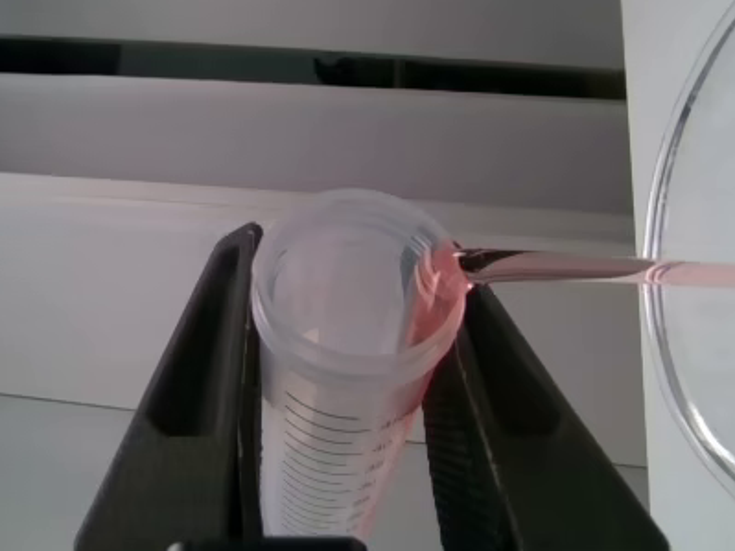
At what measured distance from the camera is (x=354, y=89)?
1017mm

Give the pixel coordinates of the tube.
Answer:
(343, 356)

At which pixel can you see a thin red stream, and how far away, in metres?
(732, 279), 0.252 metres

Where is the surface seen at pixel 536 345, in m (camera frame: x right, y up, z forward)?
(0.241, -0.102, 0.914)

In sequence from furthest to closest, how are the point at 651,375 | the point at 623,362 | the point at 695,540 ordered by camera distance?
the point at 623,362 > the point at 651,375 > the point at 695,540

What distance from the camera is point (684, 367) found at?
0.286 m

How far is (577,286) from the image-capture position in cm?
86.4

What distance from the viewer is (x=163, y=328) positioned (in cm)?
94.3

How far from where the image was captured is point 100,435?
1.034 metres

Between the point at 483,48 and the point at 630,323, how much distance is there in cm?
80.7

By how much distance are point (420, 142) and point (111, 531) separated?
3.343 ft

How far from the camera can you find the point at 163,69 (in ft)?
4.651

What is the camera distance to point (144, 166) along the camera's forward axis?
1.068 meters

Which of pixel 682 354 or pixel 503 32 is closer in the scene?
pixel 682 354

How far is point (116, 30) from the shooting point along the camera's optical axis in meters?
1.344

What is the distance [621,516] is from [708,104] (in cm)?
26.9

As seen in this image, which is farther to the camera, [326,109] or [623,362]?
[326,109]

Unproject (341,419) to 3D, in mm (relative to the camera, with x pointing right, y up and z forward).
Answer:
(-4, -23, 98)

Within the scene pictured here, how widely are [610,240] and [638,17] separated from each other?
516 millimetres
